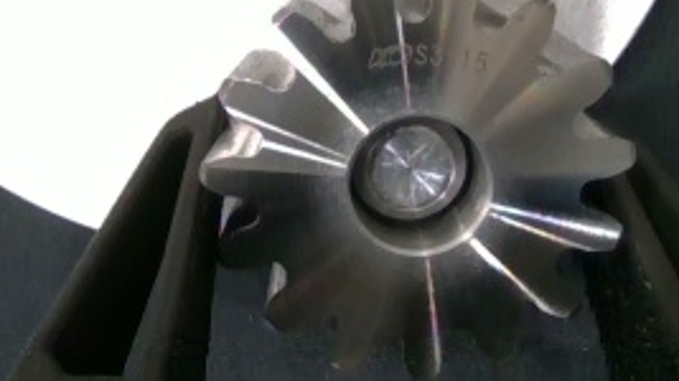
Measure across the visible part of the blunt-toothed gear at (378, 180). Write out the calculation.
Real span: about 5.0 cm
Endpoints: (222, 249), (609, 81)
Span in the image = sqrt((609 - 222)^2 + (249 - 81)^2) = 422 px
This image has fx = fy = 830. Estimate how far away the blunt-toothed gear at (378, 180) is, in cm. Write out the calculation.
Depth = focal length * real span / span in the image = 830 * 5.0 / 422 = 9.8 cm
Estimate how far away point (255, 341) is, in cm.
14.7
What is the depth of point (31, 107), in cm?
13.3
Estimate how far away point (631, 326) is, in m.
0.093
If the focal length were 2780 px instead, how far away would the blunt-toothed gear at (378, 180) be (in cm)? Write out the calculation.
Depth = focal length * real span / span in the image = 2780 * 5.0 / 422 = 32.9 cm
